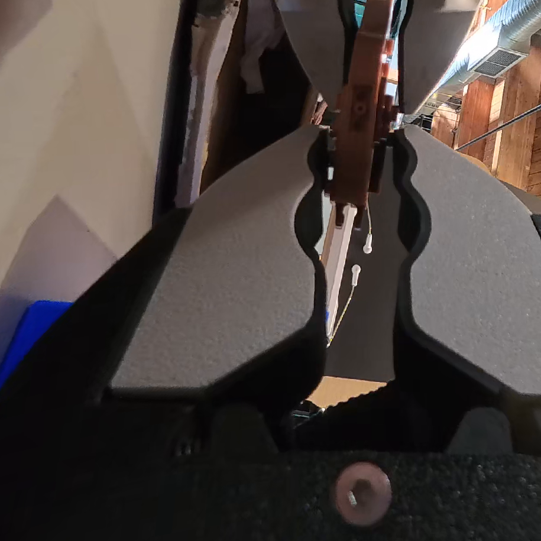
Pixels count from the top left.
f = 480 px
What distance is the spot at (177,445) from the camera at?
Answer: Roughly 6.8 cm from the viewpoint.
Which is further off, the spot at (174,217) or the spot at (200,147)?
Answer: The spot at (200,147) is further.
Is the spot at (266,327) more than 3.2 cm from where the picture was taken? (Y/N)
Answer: Y
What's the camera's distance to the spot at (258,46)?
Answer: It's roughly 45.1 cm from the lens.
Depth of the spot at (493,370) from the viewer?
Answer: Somewhere near 6.6 cm.
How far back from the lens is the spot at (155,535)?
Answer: I'd say 5.6 cm.
